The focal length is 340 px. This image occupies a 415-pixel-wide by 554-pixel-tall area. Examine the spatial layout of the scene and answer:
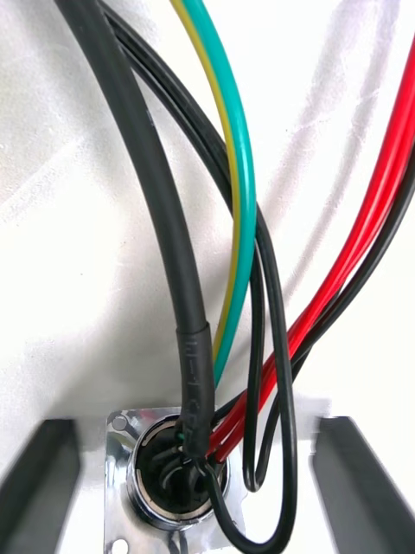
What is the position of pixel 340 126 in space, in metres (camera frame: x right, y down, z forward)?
(0.025, -0.028, 0.063)

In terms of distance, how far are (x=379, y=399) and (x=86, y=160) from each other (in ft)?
0.329

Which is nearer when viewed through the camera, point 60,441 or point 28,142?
point 28,142

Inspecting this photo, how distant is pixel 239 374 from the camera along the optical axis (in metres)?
0.091

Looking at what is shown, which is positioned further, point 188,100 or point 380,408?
point 380,408

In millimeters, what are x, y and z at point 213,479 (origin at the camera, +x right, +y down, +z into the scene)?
(2, 43, 71)

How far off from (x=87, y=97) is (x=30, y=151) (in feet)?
0.050

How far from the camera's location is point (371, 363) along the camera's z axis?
0.303 feet

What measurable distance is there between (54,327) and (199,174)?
4.9cm

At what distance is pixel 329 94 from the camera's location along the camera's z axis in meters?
0.061

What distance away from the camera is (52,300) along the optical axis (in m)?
0.077

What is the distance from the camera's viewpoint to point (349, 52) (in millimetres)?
58

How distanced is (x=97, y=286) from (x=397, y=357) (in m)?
0.081

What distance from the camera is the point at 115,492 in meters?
0.088

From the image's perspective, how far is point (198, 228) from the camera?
0.239 feet

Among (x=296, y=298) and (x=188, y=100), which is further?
(x=296, y=298)

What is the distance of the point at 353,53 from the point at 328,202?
26 mm

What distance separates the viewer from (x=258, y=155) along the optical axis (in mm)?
65

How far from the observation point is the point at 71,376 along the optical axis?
87 mm

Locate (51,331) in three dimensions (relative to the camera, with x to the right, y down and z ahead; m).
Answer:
(-0.037, 0.013, 0.081)

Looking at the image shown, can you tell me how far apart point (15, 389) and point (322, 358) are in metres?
0.081
